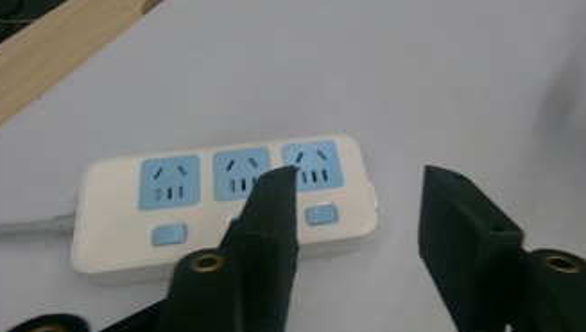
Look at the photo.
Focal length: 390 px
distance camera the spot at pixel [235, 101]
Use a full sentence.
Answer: Seen from the camera, the spot at pixel [235, 101] lies at a depth of 12 in.
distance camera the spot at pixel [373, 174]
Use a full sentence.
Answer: Seen from the camera, the spot at pixel [373, 174] lies at a depth of 11 in.
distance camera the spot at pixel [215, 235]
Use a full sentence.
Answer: Seen from the camera, the spot at pixel [215, 235] lies at a depth of 9 in.
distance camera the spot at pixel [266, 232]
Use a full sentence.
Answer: Seen from the camera, the spot at pixel [266, 232] lies at a depth of 3 in.
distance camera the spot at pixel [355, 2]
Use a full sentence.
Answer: Seen from the camera, the spot at pixel [355, 2] lies at a depth of 14 in.
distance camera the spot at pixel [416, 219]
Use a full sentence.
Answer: Seen from the camera, the spot at pixel [416, 219] lies at a depth of 10 in.
